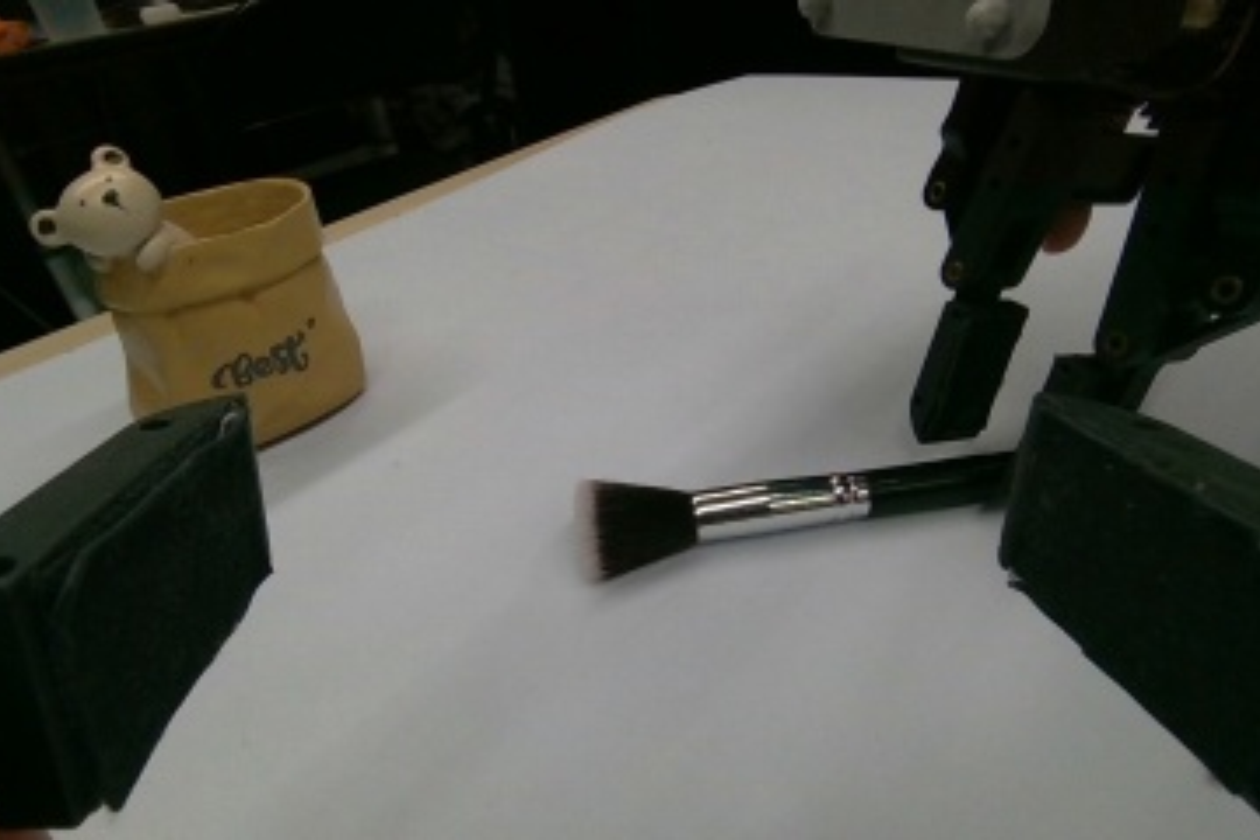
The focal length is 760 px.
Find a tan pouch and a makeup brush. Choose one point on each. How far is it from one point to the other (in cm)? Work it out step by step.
Tan pouch: at (232, 323), depth ≈ 24.9 cm
Makeup brush: at (649, 523), depth ≈ 20.1 cm
Difference across the image ≈ 14.5 cm
Depth difference = 24.9 − 20.1 = 4.8 cm
Total distance = √(difference across the image² + depth difference²) = √(14.5² + 4.8²) = 15.3 cm
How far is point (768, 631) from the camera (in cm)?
18.2
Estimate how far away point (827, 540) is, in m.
0.204
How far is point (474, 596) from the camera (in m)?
0.203
